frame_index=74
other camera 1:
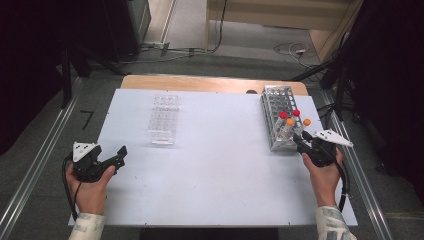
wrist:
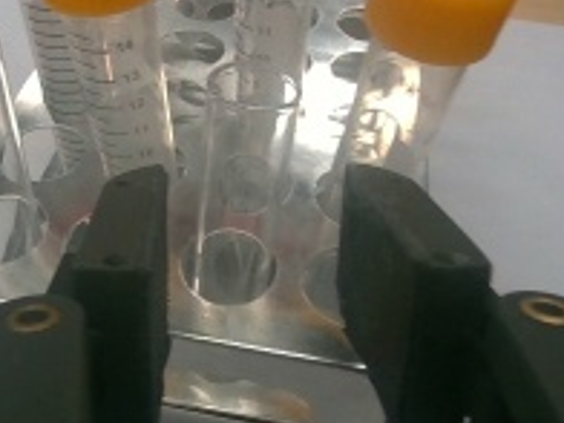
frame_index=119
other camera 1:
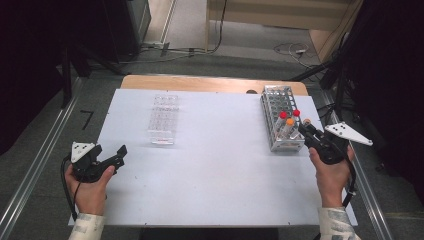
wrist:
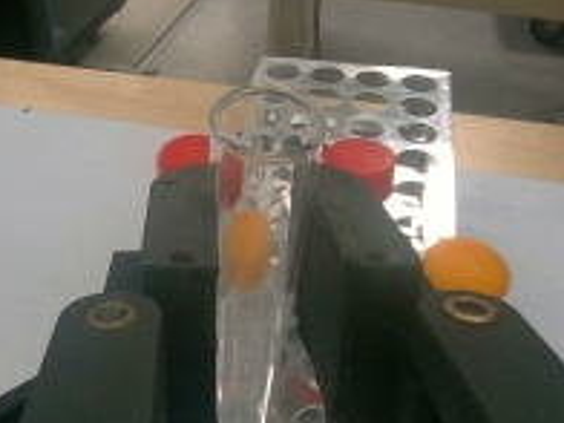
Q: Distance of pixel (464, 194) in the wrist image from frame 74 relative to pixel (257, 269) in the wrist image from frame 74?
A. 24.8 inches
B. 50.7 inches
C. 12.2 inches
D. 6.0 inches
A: D.
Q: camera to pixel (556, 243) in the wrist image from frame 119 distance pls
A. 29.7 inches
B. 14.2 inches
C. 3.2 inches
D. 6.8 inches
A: B.
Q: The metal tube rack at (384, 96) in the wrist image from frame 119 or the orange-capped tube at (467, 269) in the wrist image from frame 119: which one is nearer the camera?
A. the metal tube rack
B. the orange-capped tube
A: B.
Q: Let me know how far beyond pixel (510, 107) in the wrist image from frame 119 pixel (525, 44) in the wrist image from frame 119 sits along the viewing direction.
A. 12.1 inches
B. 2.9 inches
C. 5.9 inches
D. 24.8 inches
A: A.
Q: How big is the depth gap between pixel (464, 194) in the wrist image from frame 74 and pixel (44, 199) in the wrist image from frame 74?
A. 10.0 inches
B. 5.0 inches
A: B.
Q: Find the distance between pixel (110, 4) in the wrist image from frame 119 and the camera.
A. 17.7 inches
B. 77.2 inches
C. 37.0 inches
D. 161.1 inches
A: B.
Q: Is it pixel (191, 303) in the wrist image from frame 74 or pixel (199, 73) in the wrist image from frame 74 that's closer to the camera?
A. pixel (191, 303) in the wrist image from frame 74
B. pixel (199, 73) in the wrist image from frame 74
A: A.
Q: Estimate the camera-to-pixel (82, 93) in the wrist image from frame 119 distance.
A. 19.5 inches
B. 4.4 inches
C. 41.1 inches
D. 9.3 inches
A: A.
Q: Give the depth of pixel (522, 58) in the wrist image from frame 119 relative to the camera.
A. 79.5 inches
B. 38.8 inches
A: A.
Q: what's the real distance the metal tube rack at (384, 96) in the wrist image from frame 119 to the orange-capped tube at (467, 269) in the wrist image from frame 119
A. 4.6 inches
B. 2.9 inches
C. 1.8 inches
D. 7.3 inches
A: D.
